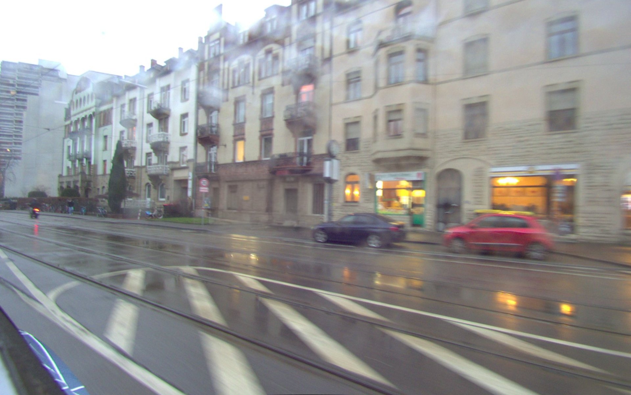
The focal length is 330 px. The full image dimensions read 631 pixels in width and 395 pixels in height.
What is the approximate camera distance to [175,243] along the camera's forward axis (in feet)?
41.7

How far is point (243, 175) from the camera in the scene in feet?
95.4

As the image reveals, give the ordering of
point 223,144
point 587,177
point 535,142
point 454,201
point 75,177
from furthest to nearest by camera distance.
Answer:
point 75,177, point 223,144, point 454,201, point 535,142, point 587,177

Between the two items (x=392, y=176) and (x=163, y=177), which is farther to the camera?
(x=163, y=177)

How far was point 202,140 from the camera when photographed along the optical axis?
31.8 metres

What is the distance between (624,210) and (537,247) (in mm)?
6628

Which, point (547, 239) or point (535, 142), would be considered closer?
point (547, 239)

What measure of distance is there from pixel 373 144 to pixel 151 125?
30.1 meters

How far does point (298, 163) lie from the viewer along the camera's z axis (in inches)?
1014

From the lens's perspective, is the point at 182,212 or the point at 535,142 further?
the point at 182,212

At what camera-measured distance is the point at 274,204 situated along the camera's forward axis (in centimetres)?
2695

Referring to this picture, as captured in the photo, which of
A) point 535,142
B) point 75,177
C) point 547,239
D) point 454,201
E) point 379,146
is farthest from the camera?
point 75,177

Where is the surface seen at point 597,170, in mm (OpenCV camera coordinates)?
(12931, -1122, 14763)

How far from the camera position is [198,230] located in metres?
21.2

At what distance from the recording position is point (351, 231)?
14649 millimetres

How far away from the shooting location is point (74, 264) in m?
7.63

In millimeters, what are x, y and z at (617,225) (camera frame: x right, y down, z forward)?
(13361, 1234, 14288)

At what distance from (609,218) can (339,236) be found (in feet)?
39.0

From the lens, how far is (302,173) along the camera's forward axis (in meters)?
25.0

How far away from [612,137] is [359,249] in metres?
12.3

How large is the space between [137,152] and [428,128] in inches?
1395

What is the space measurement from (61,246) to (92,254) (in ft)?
9.08

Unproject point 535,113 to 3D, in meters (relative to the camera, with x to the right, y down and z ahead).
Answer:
(11.16, -4.00, 16.30)
